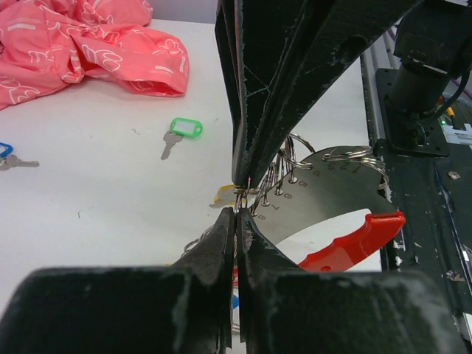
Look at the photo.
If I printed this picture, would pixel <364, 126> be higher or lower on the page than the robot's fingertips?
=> Pixel <364, 126> is higher in the picture.
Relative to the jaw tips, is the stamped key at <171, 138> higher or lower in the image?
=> The stamped key at <171, 138> is higher in the image.
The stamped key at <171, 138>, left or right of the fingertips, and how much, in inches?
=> Estimate: 3.4 inches to the left.
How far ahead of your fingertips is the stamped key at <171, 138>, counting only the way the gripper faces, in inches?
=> Looks like 7.8 inches.
